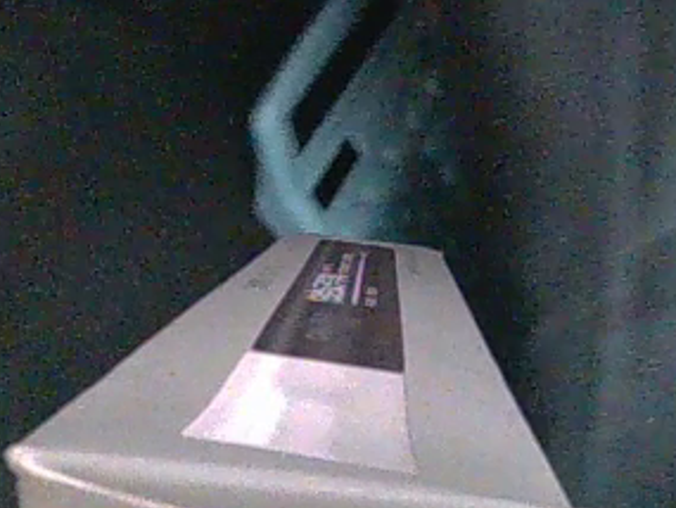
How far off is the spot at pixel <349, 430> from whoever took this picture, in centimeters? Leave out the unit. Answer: 6.4
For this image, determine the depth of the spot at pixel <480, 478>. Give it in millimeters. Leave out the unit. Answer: 57
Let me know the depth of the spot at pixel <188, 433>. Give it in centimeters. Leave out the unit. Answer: 6.0
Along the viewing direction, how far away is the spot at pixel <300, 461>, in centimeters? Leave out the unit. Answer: 5.6
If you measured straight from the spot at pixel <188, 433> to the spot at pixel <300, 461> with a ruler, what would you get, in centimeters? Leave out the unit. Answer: 0.8
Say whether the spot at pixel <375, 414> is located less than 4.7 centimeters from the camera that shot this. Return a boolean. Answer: false
